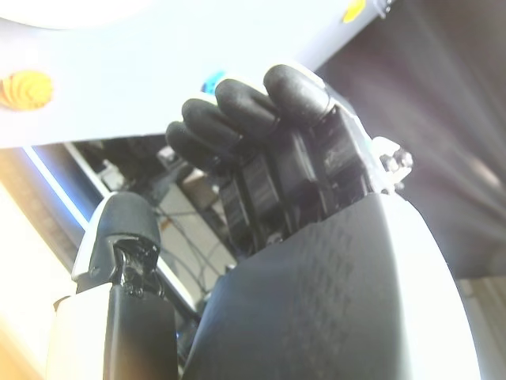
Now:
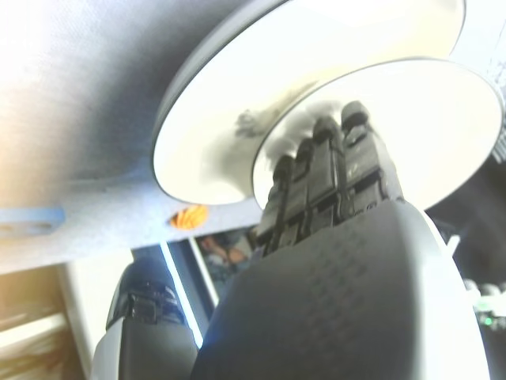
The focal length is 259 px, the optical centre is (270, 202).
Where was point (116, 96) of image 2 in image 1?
out of view
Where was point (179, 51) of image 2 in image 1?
out of view
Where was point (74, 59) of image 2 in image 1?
out of view
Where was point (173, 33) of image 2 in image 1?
out of view
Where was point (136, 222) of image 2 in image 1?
out of view
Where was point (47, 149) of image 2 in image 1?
out of view
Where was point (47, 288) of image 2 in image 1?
out of view
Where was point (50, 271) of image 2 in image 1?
out of view
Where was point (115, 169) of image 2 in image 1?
out of view
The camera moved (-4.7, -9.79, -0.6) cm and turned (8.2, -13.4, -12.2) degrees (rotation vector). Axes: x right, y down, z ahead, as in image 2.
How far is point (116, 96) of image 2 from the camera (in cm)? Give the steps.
Match in image 1: out of view, so can't triangulate
Depth by eye ≈ 11.3 cm
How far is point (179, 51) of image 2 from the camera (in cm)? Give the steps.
Match in image 1: out of view, so can't triangulate
Depth by eye ≈ 10.7 cm
